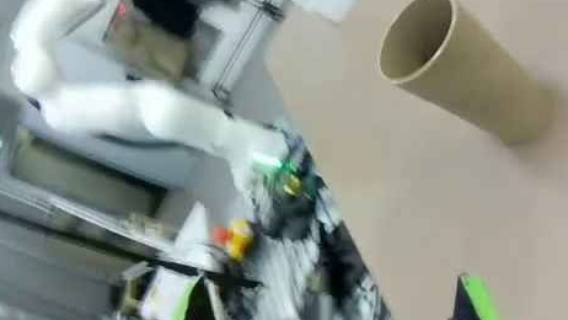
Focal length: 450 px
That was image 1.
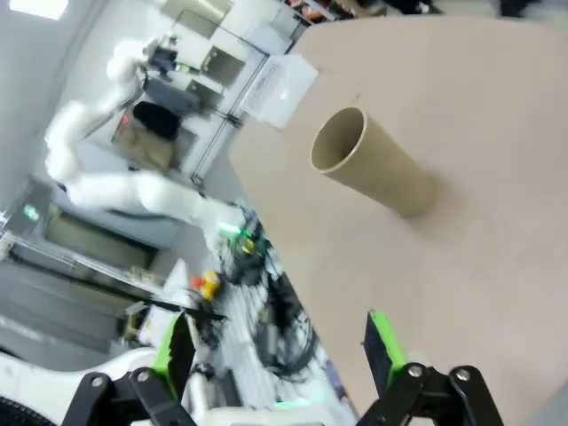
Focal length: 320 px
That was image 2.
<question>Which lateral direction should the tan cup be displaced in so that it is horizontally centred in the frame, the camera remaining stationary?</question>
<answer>left</answer>
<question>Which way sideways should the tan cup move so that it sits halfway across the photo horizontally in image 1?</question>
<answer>left</answer>
